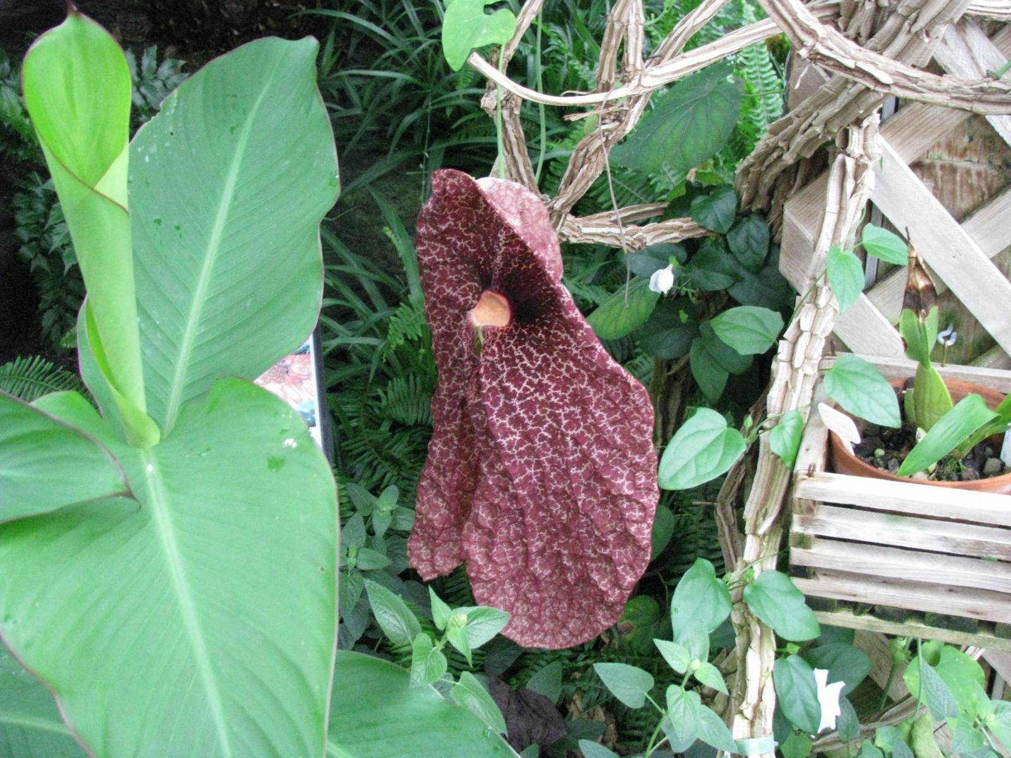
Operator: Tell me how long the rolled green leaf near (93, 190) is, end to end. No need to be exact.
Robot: I'd guess 24 centimeters.
